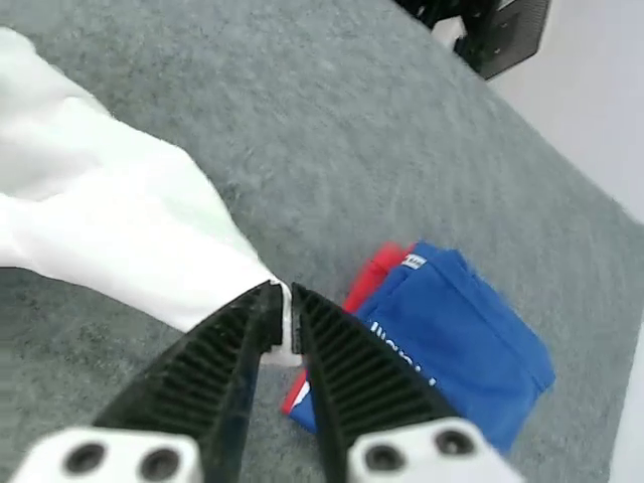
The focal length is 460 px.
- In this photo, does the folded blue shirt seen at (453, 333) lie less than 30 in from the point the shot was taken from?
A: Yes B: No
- A
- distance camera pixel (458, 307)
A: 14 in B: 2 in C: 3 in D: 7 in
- A
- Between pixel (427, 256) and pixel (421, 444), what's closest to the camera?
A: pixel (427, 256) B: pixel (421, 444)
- B
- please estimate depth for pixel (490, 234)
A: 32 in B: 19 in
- B
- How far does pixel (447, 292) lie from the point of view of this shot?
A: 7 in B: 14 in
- B
